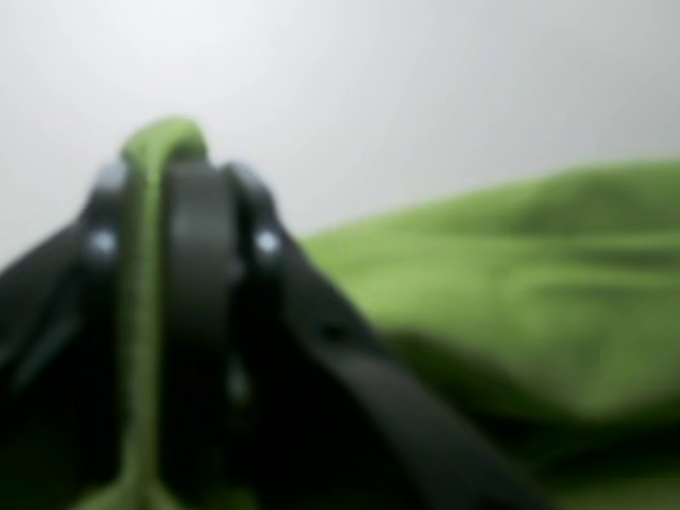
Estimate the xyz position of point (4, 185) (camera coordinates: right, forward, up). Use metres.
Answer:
(-0.077, 0.164, 0.016)

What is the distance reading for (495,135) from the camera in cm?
19.3

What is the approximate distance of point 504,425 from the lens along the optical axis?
0.164 meters

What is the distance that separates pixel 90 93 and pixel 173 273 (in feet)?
0.314

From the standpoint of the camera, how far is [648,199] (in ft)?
0.595

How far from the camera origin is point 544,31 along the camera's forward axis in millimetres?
201

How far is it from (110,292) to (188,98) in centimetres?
9.2

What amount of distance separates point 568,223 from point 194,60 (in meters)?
0.091

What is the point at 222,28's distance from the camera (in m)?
0.183

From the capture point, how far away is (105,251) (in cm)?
9.6

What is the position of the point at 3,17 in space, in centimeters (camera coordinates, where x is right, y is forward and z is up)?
(-8.0, 17.1, 5.7)

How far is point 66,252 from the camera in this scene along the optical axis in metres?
0.096

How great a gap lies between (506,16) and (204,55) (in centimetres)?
7.4

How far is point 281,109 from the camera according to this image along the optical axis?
7.19 inches

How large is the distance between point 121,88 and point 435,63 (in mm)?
75

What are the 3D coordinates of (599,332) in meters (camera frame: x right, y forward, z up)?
(0.050, 0.168, -0.016)

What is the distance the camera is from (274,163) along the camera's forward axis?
179mm

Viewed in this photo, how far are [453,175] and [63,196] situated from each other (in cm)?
9.1
